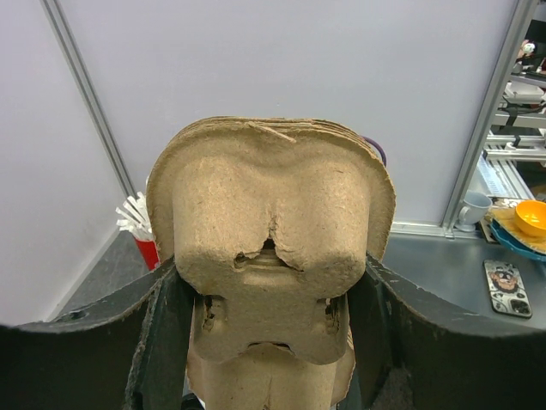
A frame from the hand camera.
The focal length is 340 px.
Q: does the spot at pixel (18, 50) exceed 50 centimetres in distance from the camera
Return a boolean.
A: True
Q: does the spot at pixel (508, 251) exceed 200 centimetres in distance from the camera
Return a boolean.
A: False
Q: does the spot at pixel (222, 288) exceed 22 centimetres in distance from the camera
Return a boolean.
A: False
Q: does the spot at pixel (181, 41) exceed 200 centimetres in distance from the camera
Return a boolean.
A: False
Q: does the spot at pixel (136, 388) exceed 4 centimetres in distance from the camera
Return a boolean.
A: True
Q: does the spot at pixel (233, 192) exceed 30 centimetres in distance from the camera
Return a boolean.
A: False
